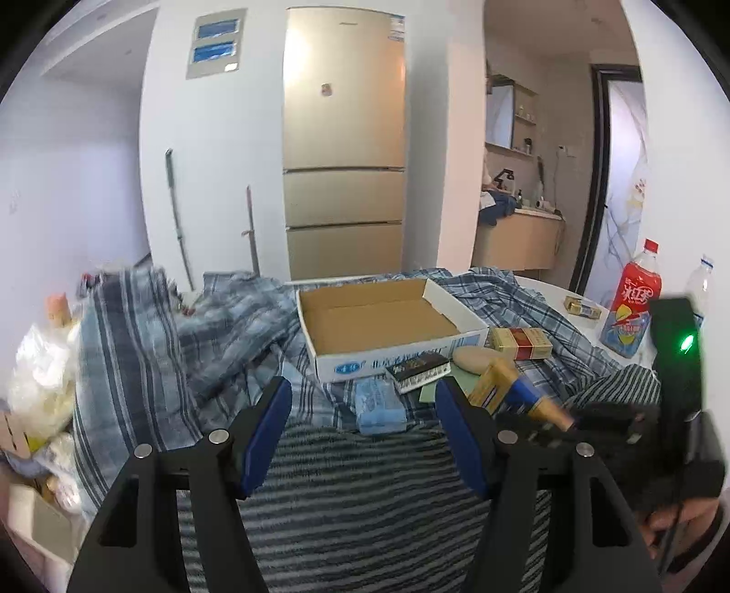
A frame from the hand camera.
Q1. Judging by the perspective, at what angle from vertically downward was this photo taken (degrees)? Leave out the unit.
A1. 69

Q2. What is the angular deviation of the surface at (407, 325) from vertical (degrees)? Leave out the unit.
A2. 85

